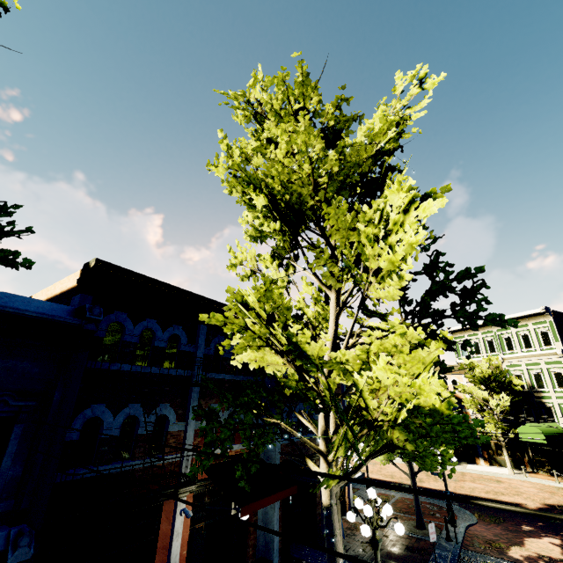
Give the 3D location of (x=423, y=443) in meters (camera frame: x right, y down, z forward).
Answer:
(6.99, 7.99, 13.85)

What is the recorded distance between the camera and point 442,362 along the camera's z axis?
16.3 m

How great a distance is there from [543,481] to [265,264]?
98.2 feet

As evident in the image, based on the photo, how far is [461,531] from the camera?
13.8m

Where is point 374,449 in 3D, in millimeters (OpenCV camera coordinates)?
(2689, 4881, 8156)

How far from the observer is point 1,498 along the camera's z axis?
16.6 feet

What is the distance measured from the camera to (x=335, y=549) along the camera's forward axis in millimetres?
6551

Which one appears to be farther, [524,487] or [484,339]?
[484,339]

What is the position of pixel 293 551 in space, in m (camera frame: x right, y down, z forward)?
(0.50, 11.31, 11.80)

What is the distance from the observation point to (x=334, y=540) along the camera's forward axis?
6.60 meters

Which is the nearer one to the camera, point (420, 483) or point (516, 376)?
point (420, 483)

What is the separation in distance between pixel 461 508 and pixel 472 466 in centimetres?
1381

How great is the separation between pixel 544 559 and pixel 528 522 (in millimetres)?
4794

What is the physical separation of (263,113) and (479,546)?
20199 mm

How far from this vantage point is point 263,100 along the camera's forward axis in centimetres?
863

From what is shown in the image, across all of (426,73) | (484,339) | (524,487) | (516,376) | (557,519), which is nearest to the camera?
(557,519)

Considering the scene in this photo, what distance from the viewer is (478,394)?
27703 millimetres

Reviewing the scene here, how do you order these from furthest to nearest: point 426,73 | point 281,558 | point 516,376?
point 516,376 > point 281,558 > point 426,73

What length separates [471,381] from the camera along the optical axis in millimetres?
27875

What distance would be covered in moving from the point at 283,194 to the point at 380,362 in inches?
198

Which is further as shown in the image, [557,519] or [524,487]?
[524,487]

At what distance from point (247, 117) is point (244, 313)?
7.24 meters

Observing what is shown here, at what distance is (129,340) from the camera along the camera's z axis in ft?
27.5
